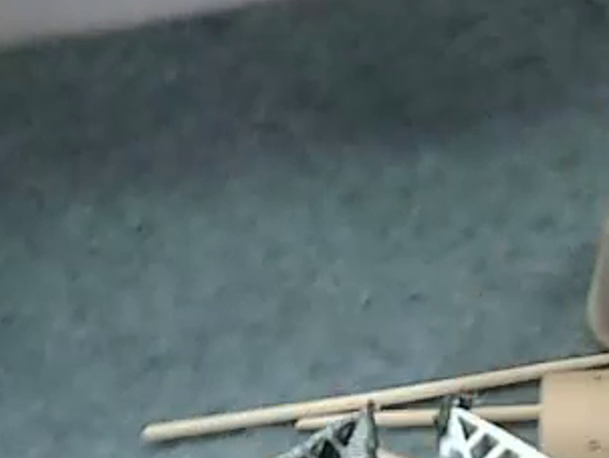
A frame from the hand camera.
Q: Now find how far pixel (279, 317) is from pixel (216, 55). Report lengths in millimeters. A rough figure will do. Tell me briefly.
A: The 3D distance between pixel (216, 55) and pixel (279, 317) comes to 156 mm.
Q: Tell me how far into the scene pixel (5, 178) sits, measured from the camera. Report lengths in millimeters. A rough figure will do. Tell me briefly.
A: Pixel (5, 178) is at a depth of 464 mm.
Q: Straight-line distance, pixel (311, 23) to pixel (99, 196) in millimeters? A rough figure will do. Tell me briefly.
A: Taking depth into account, pixel (311, 23) and pixel (99, 196) are 140 mm apart.
Q: Estimate depth: pixel (99, 196). Report lengths in millimeters. A rough figure will do. Tell me briefly.
A: Looking through the camera, pixel (99, 196) is about 448 mm away.
Q: How much is the distance from pixel (587, 81) to pixel (5, 178) in millimeters? A rough figure will do. Tell me briefly.
A: The direct distance between pixel (587, 81) and pixel (5, 178) works out to 285 mm.
Q: From the camera's point of view, is pixel (311, 23) or pixel (279, 317) farther away? Tell me briefly.
A: Between pixel (279, 317) and pixel (311, 23), the one lying at greater depth is pixel (311, 23).
Q: Does pixel (216, 55) or pixel (208, 388) sit farther from the camera? Tell me briefly.
A: Seen from the camera, of pixel (216, 55) and pixel (208, 388) the further one is pixel (216, 55).
Q: How much distance separates the camera from pixel (587, 81) in millimeters? A rough figure will do. Tell me briefly.
A: Pixel (587, 81) lies at roughly 435 mm from the camera.
